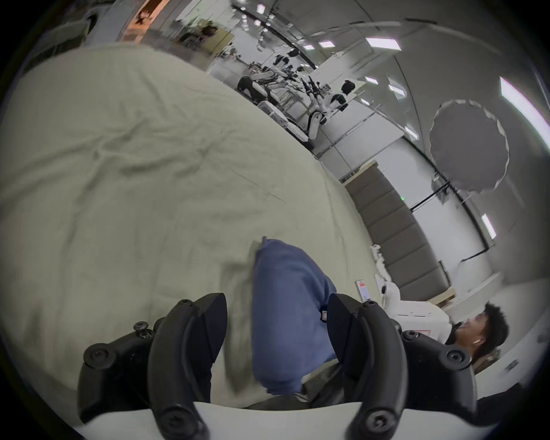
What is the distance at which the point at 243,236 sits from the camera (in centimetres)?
23.9

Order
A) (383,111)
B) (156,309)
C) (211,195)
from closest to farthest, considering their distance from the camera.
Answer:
(156,309) < (211,195) < (383,111)

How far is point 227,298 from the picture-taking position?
6.54 inches

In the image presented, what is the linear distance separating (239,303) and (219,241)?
0.265ft

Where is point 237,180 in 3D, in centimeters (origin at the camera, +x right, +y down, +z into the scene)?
(-7.0, -7.5, 30.3)

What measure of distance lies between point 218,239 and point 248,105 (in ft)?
2.626

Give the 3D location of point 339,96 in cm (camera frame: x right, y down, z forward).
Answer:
(95.0, -184.2, 191.1)

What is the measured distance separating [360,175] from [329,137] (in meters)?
2.707

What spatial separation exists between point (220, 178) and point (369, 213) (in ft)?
3.819

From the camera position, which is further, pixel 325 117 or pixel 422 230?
pixel 325 117

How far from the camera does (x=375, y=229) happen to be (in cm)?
103.5

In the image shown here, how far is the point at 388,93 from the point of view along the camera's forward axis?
213.93 inches

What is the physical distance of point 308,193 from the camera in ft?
1.807

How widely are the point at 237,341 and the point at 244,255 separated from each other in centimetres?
11.0

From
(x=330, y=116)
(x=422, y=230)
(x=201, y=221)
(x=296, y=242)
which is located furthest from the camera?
(x=330, y=116)

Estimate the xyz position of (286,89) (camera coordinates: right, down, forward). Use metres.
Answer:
(0.304, -3.581, 3.676)

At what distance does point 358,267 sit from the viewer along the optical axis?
544 millimetres

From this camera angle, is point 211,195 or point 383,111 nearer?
point 211,195

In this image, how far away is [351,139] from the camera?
2.947 meters

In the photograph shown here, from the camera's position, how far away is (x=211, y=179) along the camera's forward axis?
0.824 feet

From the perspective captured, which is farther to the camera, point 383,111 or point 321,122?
point 383,111

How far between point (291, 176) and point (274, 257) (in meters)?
0.361

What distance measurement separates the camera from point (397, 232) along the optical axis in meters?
0.902
